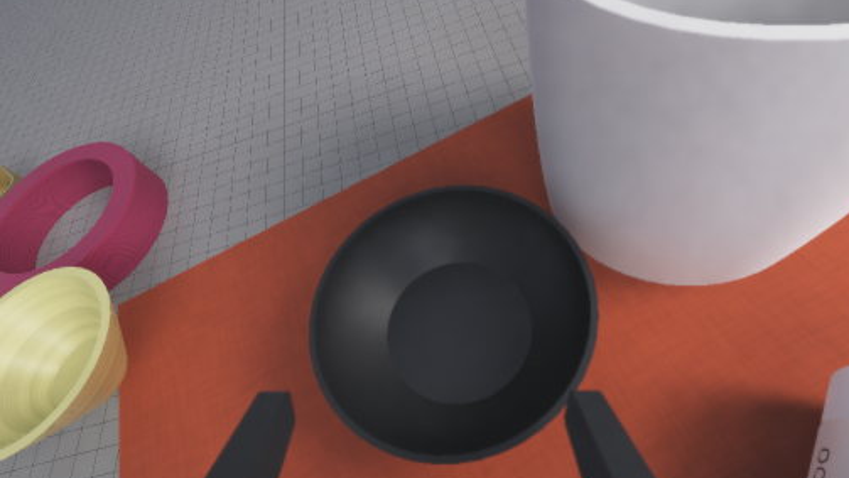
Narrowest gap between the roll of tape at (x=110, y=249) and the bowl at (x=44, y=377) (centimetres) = 1.1
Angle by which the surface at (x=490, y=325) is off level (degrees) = 0
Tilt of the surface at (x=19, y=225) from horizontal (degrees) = 90
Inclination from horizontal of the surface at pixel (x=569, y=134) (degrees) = 88
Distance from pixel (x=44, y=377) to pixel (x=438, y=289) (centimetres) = 19.0
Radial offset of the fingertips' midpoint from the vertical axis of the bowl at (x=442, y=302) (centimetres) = 3.7
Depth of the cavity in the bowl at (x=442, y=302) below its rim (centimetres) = 2.5
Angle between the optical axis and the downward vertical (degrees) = 34
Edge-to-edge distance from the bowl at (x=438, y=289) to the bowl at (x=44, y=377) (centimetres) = 8.7
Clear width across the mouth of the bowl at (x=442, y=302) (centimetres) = 9.3
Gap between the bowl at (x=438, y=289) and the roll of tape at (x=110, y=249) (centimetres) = 13.6
